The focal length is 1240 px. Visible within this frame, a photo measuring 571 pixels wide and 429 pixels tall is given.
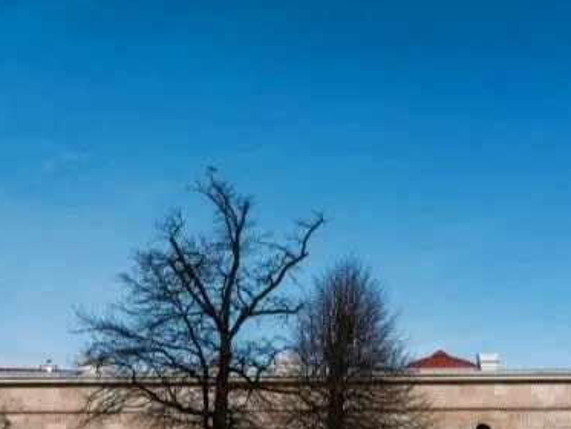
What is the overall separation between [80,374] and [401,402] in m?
14.0

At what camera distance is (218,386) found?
37.7 m

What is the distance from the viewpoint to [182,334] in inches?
1493

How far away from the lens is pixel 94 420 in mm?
47787

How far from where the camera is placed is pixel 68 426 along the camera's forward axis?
47891 millimetres

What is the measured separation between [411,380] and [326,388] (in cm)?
695

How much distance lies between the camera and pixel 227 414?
39.5m

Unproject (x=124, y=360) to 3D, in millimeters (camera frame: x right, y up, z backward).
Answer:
(-4943, -4500, -37971)

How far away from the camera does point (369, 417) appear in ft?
131

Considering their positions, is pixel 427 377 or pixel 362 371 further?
pixel 427 377

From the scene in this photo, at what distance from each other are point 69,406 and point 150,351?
11682 mm

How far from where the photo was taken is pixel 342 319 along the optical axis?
41568 mm

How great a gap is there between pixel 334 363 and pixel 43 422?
13887 mm

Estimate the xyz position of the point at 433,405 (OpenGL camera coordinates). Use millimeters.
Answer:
(5740, -7371, -47476)

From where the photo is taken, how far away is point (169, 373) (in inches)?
1662

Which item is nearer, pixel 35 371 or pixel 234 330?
pixel 234 330

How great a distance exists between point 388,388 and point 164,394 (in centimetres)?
868

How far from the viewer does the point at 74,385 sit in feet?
158

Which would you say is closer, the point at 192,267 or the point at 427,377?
the point at 192,267

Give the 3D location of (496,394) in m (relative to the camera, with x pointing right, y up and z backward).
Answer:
(8.23, -7.01, -47.82)

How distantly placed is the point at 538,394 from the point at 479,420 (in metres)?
2.48
